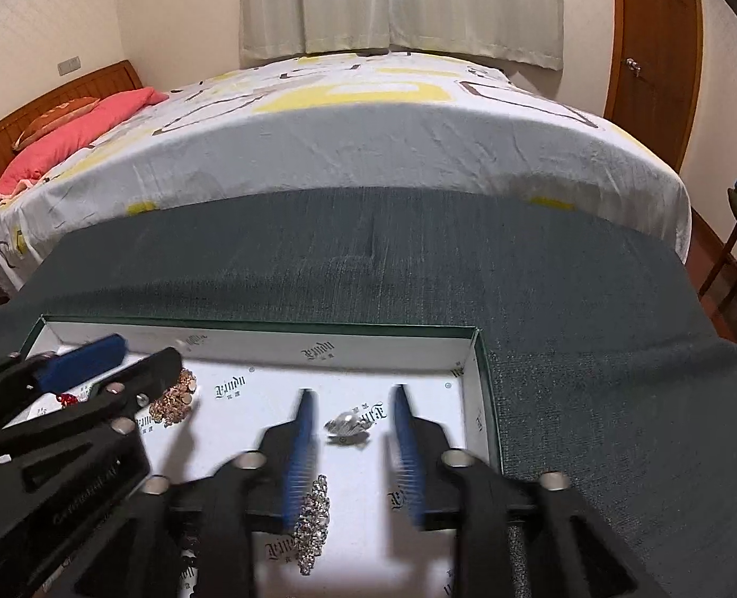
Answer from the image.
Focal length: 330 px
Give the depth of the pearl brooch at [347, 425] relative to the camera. 5.8 inches
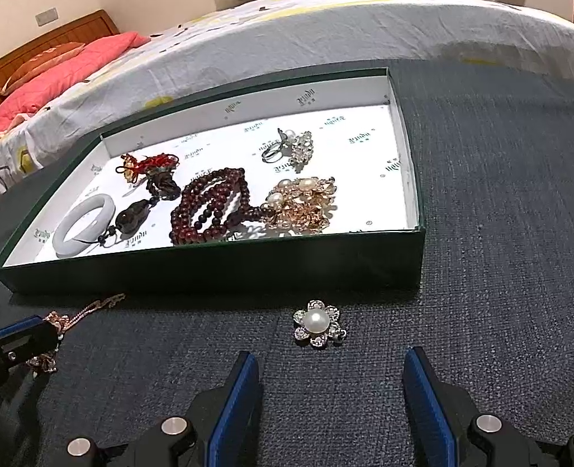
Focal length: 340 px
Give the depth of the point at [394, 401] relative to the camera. 4.3 inches
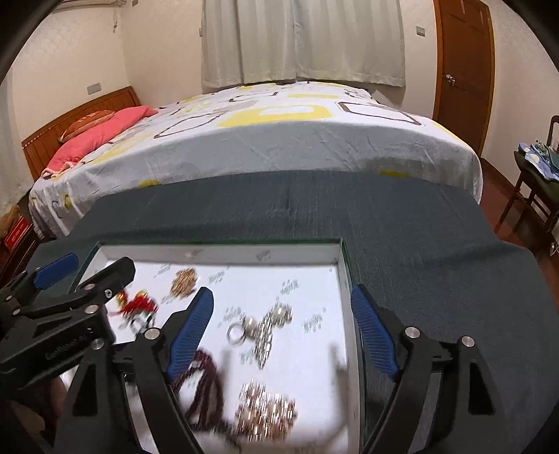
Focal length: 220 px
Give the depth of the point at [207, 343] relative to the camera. 6.4 inches
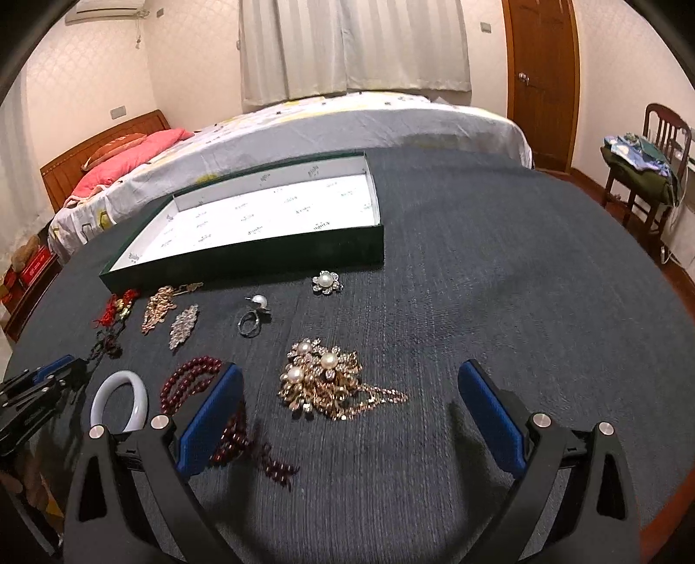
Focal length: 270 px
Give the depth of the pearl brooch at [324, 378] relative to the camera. 5.4 inches
